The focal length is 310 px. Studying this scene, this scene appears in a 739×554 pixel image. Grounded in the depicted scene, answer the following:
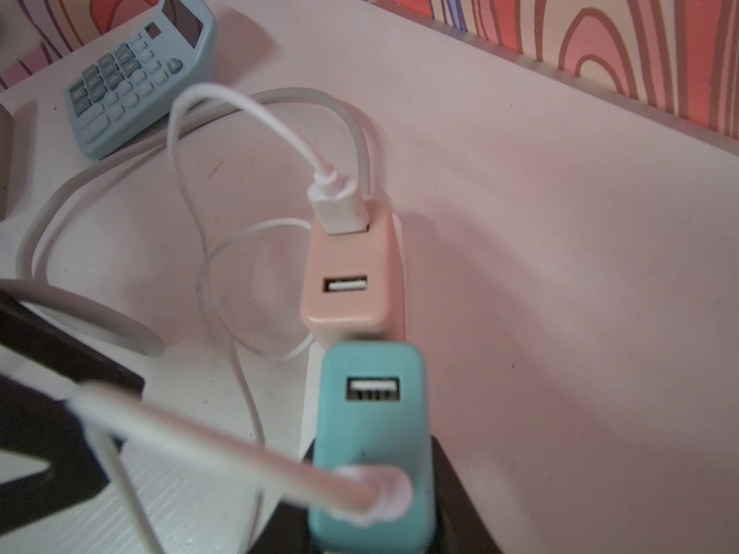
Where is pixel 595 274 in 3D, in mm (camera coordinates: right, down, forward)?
(109, -1, 147)

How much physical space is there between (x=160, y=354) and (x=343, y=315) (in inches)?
5.33

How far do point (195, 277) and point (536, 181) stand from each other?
0.207m

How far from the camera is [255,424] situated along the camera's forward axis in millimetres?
143

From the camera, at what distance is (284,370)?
152 millimetres

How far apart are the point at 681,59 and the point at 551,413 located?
225 millimetres

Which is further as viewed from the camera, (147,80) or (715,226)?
(147,80)

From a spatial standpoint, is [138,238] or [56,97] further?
[56,97]

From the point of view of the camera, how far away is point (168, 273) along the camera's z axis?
19.3cm

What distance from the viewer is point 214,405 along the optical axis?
151mm

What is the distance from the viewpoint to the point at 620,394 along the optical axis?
0.123 meters

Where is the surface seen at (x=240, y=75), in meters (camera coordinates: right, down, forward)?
(-0.116, -0.170, 0.282)

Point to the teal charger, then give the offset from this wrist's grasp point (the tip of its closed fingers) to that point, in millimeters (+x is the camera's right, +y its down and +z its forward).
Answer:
(372, 431), offset (-3, -17, -23)

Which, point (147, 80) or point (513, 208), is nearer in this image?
point (513, 208)

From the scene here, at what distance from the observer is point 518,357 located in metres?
0.136

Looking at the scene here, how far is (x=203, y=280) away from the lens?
7.29 inches

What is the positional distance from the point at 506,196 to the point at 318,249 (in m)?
0.128

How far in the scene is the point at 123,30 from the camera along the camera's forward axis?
37.8 cm
